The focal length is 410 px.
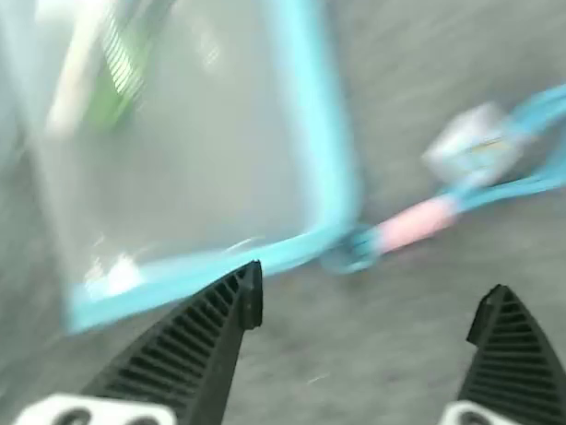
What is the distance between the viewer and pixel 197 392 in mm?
81

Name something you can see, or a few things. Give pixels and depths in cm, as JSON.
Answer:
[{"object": "pouch", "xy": [198, 126], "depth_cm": 19.9}, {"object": "small tag", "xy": [469, 149], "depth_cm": 20.4}]

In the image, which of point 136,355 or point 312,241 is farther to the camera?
point 312,241

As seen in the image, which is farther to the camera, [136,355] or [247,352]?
[247,352]

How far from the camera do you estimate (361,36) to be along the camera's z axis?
7.90 inches

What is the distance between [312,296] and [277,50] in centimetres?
12.0

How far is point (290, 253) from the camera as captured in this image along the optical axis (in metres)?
0.20

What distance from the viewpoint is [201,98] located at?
0.20 metres

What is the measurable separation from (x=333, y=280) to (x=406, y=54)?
0.12 meters

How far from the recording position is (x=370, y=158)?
202 mm

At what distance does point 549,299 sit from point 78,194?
0.23m

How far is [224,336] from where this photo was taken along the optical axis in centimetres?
10.0

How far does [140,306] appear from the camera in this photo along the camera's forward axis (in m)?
0.20

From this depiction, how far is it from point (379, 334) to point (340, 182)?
76 mm

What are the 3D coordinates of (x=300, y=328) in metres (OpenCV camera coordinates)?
(0.008, 0.056, 0.200)

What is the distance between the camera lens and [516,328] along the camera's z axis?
0.10 m

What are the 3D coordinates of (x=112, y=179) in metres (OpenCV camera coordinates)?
(-0.080, -0.016, 0.198)
